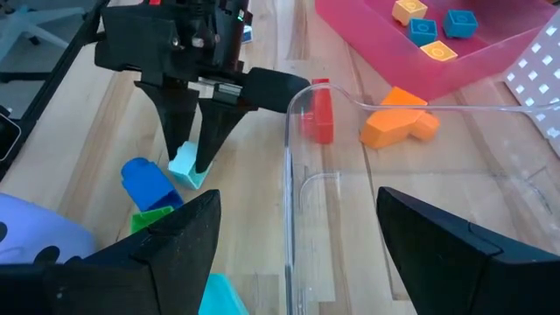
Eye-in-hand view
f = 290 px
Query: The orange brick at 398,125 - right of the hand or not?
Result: yes
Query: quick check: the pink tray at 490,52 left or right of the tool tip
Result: I'd say right.
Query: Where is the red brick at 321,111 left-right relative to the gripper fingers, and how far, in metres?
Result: Roughly 0.032 m to the right for the red brick at 321,111.
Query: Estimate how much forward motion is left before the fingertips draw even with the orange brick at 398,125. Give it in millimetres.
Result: The orange brick at 398,125 is 173 mm ahead.
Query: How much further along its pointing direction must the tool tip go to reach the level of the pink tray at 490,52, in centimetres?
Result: The pink tray at 490,52: 21.6 cm.
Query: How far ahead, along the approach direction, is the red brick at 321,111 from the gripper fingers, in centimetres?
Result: I'd say 18.7 cm.
